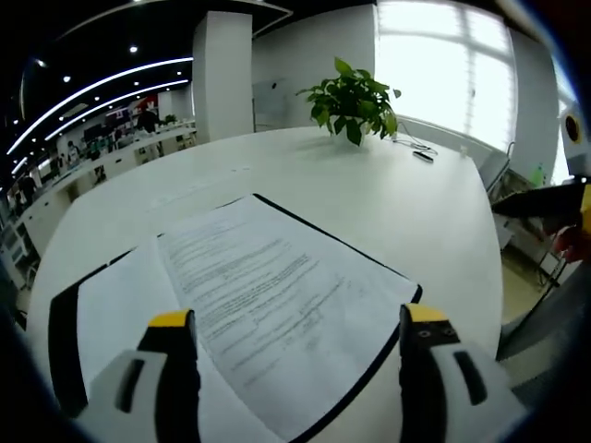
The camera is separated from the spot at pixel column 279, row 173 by 46 centimeters.
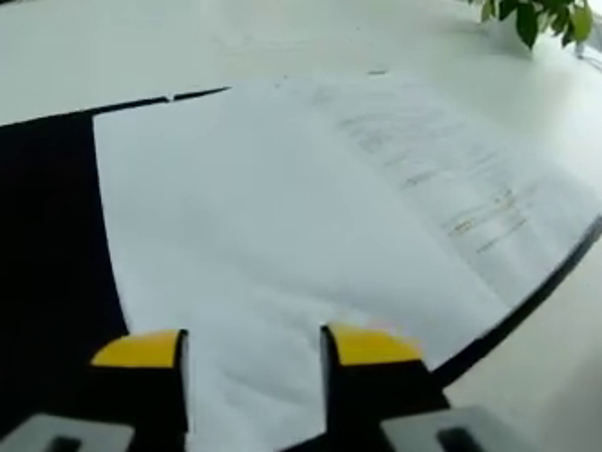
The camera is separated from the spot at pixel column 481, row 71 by 53 centimeters.
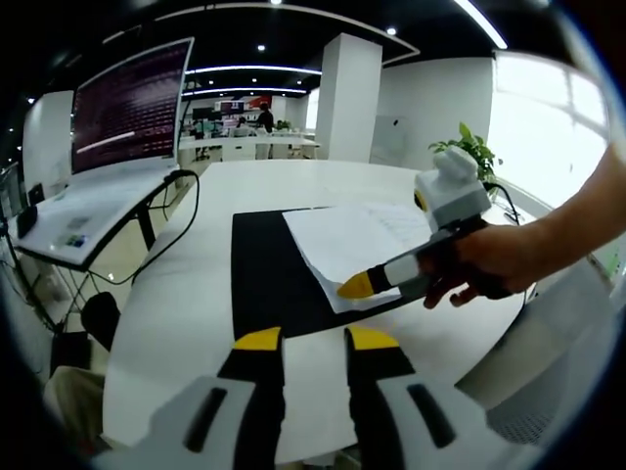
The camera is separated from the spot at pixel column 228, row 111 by 399 centimeters.
